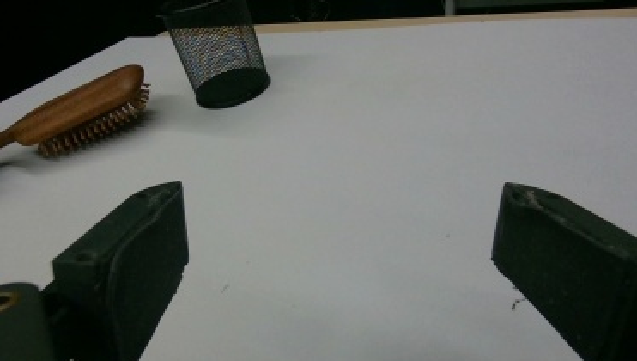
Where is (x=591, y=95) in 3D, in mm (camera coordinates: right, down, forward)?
(201, -63, 278)

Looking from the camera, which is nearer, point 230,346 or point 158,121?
point 230,346

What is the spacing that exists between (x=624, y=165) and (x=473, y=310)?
13.6cm

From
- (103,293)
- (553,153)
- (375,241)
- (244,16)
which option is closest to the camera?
(103,293)

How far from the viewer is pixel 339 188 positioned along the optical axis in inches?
9.82

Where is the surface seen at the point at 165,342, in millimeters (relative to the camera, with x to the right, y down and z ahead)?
(-76, 81, 184)

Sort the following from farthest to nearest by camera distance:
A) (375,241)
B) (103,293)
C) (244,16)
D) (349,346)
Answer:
1. (244,16)
2. (375,241)
3. (349,346)
4. (103,293)

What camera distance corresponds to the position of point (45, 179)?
330 millimetres

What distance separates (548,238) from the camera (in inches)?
3.11

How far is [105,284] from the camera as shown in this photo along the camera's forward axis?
6.0 cm

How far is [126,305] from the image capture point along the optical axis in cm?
6.5

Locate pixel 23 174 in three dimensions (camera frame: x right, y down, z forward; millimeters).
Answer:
(-282, -6, 345)

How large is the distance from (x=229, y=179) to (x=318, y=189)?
73 millimetres

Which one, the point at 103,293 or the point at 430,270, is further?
the point at 430,270

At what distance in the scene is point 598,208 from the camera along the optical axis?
0.200 m

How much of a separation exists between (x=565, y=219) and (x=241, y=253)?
0.582 ft

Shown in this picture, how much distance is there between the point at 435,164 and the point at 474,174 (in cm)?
2.6

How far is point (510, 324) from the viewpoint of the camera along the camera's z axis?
6.41 inches

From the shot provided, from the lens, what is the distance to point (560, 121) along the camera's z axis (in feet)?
0.858

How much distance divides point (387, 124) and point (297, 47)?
0.732ft

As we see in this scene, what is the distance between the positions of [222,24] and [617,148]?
0.309 metres

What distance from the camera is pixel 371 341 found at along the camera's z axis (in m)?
0.167

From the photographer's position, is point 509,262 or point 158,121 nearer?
point 509,262
